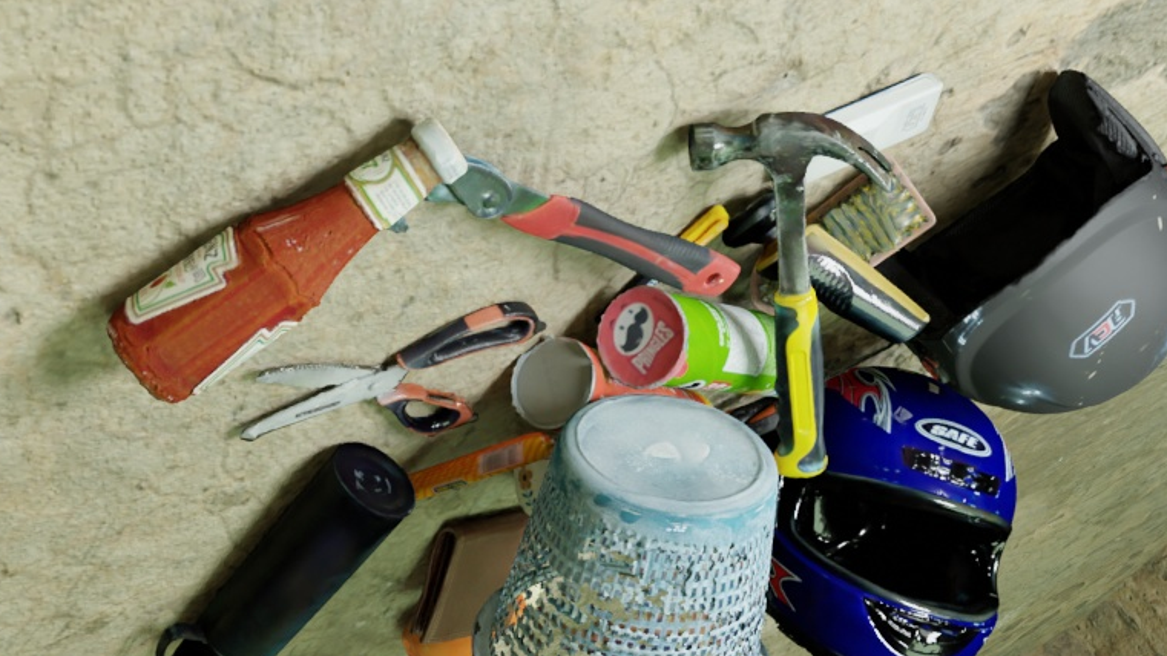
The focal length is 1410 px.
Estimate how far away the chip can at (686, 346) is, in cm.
107.0
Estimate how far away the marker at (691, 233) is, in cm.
100.0
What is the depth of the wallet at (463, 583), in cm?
122.7
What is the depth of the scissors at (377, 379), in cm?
94.0
